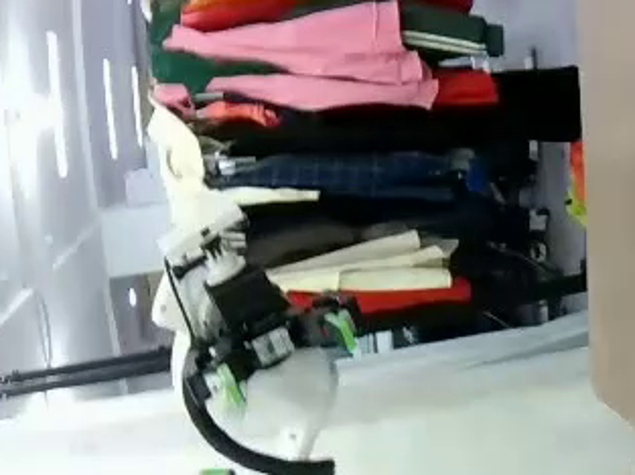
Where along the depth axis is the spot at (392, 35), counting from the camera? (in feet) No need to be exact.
6
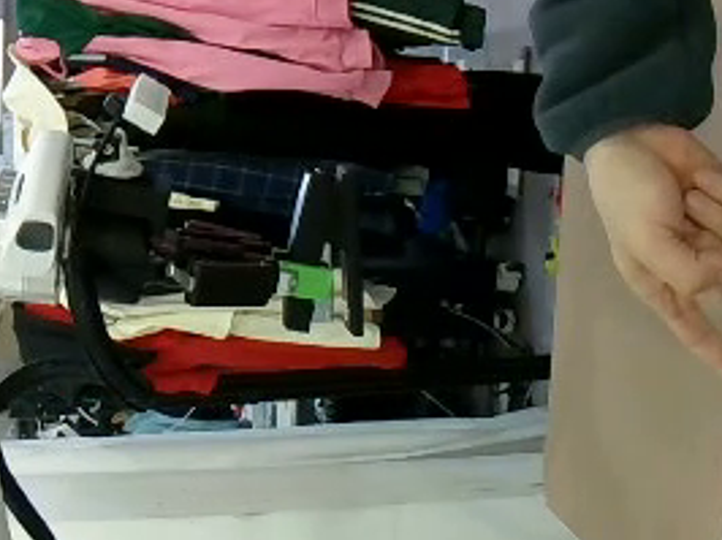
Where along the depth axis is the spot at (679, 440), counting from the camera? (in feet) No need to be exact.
3
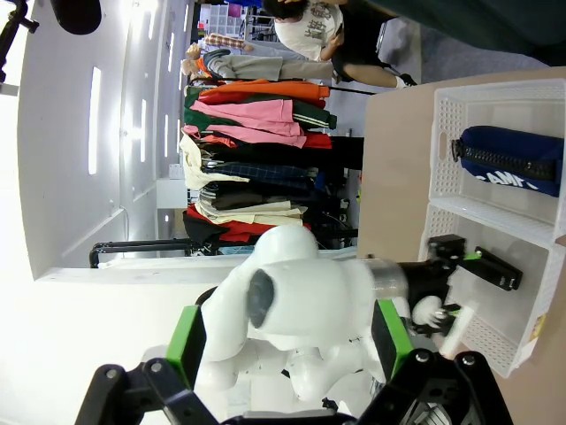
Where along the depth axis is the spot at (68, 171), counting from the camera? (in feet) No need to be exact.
7
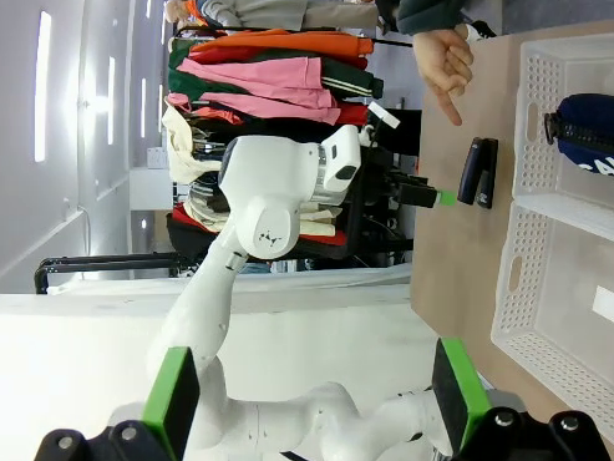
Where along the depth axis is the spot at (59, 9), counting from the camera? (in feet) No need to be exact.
9
